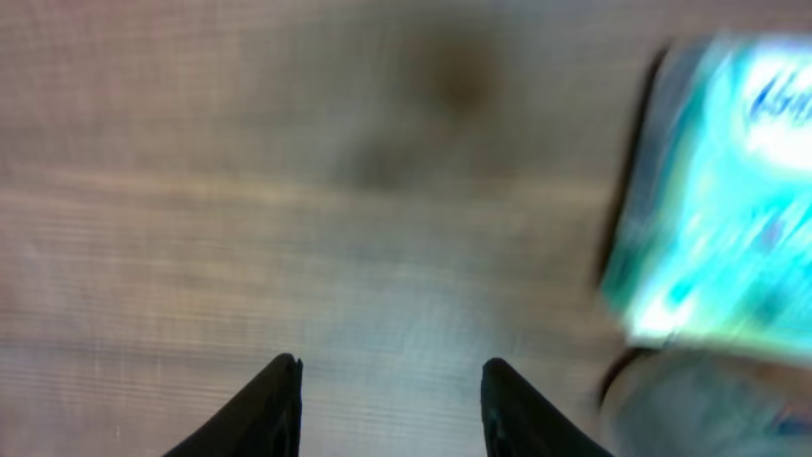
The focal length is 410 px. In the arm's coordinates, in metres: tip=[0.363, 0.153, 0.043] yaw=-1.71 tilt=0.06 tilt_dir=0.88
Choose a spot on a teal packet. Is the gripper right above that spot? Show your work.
Teal packet: at (708, 277)
Where the gripper would land: (410, 273)
Gap right in the image ~ 0.082 m
Gap up in the image ~ 0.014 m
Image right, in the arm's axes = (cos(yaw), sin(yaw)) = (cos(-1.71), sin(-1.71)) = (-0.139, -0.990)
Image up, in the arm's axes = (-sin(yaw), cos(yaw)) = (0.990, -0.139)
Move = gap right * image right + gap up * image up = 0.082 * (-0.139, -0.990) + 0.014 * (0.990, -0.139) = (0.002, -0.083) m
Target = tip + move = (0.363, 0.153) + (0.002, -0.083) = (0.365, 0.070) m
Distance to move = sqrt(0.002**2 + (-0.083)**2) = 0.083 m
Lined up (within 0.02 m)? 0.083 >= 0.02, so no
